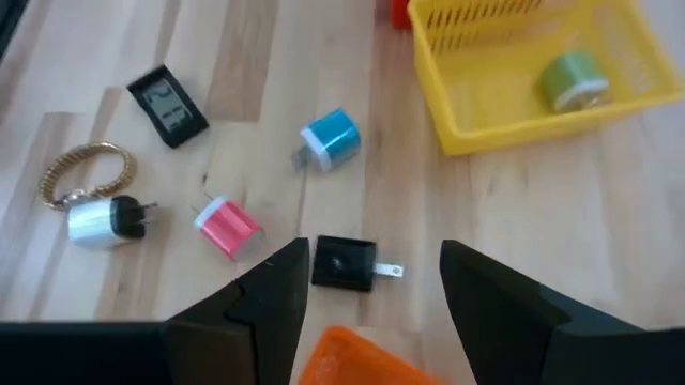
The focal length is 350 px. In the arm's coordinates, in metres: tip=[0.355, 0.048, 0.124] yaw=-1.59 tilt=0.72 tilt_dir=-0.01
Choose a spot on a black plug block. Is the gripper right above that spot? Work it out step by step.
Black plug block: pixel (345, 262)
Going straight down, the gripper lands at: (360, 286)
Error right in the picture: about -0.009 m
Error up in the picture: about 0.014 m
Picture right, in the arm's axes = (cos(yaw), sin(yaw)) = (cos(-1.59), sin(-1.59)) = (-0.019, -1.000)
Picture up, in the arm's axes = (-sin(yaw), cos(yaw)) = (1.000, -0.019)
Move = error right * picture right + error up * picture up = -0.009 * (-0.019, -1.000) + 0.014 * (1.000, -0.019) = (0.014, 0.009) m
Goal = tip + move = (0.355, 0.048) + (0.014, 0.009) = (0.369, 0.057) m
Length of the move = sqrt(0.014^2 + 0.009^2) = 0.017 m
Lined up (within 0.02 m)? 0.017 < 0.02, so yes
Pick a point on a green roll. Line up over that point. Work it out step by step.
Green roll: pixel (573, 79)
Going straight down, the gripper lands at: (360, 286)
Error right in the picture: about 0.156 m
Error up in the picture: about 0.146 m
Picture right, in the arm's axes = (cos(yaw), sin(yaw)) = (cos(-1.59), sin(-1.59)) = (-0.019, -1.000)
Picture up, in the arm's axes = (-sin(yaw), cos(yaw)) = (1.000, -0.019)
Move = error right * picture right + error up * picture up = 0.156 * (-0.019, -1.000) + 0.146 * (1.000, -0.019) = (0.143, -0.159) m
Goal = tip + move = (0.355, 0.048) + (0.143, -0.159) = (0.498, -0.111) m
Length of the move = sqrt(0.143^2 + (-0.159)^2) = 0.214 m
Lined up before moving (within 0.02 m)? 0.214 >= 0.02, so no
